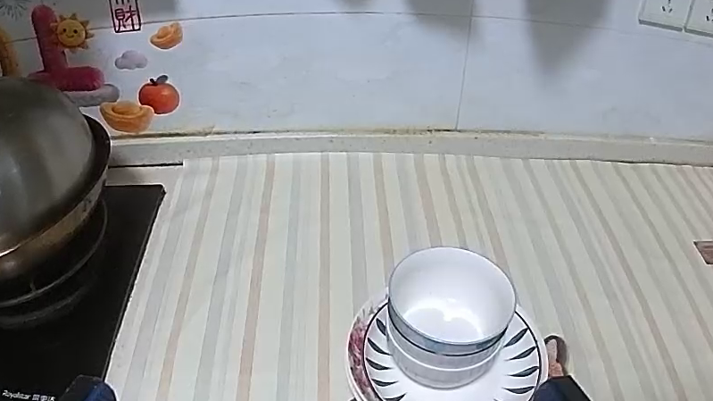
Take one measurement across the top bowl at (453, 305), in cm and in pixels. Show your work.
Actual size ≈ 12.0 cm
Edge pixels: (388, 301), (515, 301)
Size in pixels = 515 - 388 = 127 px
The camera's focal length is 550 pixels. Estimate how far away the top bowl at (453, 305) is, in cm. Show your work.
Distance from the camera = focal length × actual size / size in pixels = 550 × 12.0 / 127 = 52.0 cm
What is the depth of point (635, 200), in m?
0.765
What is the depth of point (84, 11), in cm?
68.7
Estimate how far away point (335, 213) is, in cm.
75.1
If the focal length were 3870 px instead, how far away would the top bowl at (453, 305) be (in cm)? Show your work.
Distance from the camera = focal length × actual size / size in pixels = 3870 × 12.0 / 127 = 365.7 cm
